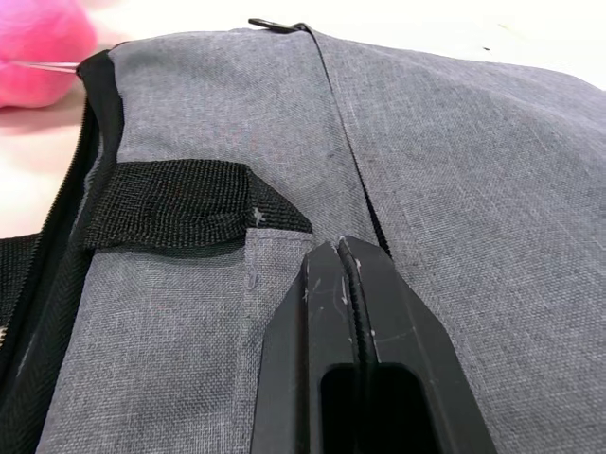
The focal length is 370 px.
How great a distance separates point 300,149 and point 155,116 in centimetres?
5.5

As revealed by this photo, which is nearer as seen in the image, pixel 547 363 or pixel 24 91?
pixel 547 363

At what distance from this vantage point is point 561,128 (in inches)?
4.63

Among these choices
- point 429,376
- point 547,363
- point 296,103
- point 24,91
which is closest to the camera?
point 429,376

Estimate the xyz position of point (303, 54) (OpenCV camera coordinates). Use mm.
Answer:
(0, -67, 147)

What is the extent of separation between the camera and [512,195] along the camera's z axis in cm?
10.3

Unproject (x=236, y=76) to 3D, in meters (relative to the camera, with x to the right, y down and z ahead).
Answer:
(-0.026, -0.056, 0.142)

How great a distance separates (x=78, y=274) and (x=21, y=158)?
10.8 cm

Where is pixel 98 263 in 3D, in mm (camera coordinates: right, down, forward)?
(-54, 11, 97)

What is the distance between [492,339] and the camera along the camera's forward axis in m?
0.079

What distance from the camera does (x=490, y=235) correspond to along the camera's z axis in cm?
9.6

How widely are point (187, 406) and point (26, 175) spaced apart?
14.3 cm

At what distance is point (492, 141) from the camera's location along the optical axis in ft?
0.377

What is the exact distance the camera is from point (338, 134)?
0.403 ft

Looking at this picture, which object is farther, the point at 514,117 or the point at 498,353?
the point at 514,117

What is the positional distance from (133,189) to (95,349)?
4.7 cm

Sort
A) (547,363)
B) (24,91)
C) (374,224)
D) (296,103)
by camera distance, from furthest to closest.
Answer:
(24,91) → (296,103) → (374,224) → (547,363)

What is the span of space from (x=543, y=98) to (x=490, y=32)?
0.242 metres

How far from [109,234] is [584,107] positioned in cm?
17.5

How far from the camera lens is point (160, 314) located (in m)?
0.088

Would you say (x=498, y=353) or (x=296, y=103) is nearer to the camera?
(x=498, y=353)

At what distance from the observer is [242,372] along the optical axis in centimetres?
8.1

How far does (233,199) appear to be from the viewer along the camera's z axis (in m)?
0.108
